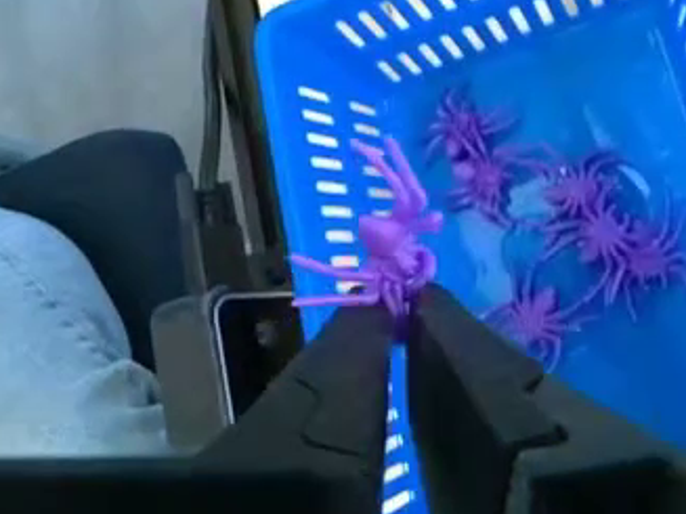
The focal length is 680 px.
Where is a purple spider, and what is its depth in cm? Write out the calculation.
Pixel: (538, 324)
Edge pixels: (516, 285), (571, 332)
Size in pixels = √((571 - 516)² + (332 - 285)²) = 72 px
Physical size ≈ 2.0 cm
Distance = focal length · physical size / size in pixels = 680 · 2.0 / 72 = 18.9 cm
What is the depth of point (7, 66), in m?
1.621
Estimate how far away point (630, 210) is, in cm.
19.0
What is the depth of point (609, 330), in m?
0.190
